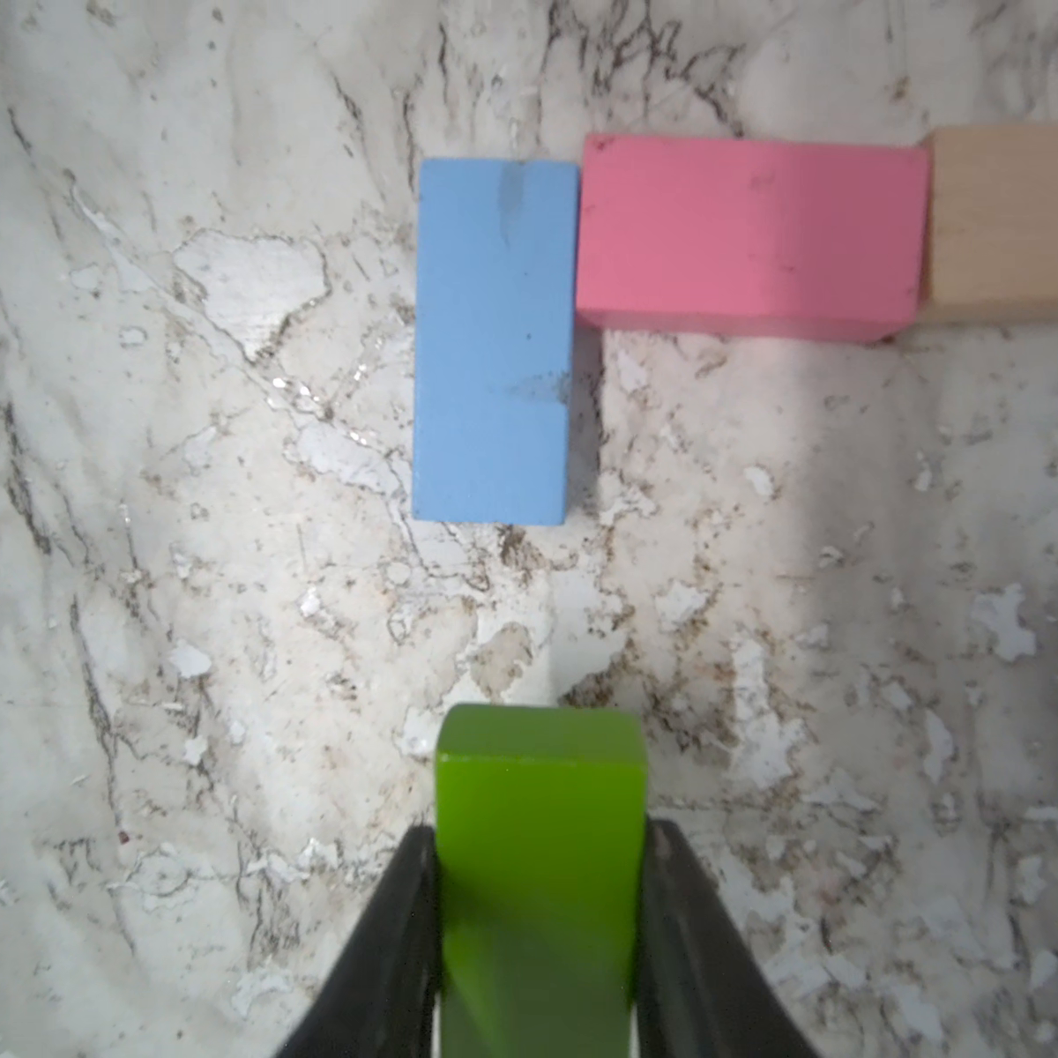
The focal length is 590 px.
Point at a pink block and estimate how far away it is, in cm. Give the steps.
Position in the image: (752, 231)
Edge pixels: (578, 231), (924, 246)
Size in pixels = sqrt((924 - 578)^2 + (246 - 231)^2) = 346 px
True size: about 6.2 cm
Depth = focal length * true size / size in pixels = 590 * 6.2 / 346 = 10.6 cm
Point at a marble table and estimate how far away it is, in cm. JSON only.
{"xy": [42, 548], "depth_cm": 12.7}
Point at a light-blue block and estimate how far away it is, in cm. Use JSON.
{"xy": [492, 337], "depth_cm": 10.8}
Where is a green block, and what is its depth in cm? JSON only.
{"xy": [540, 778], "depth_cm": 8.1}
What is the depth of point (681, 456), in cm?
12.3
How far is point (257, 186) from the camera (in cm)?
12.1
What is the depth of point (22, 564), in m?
0.128
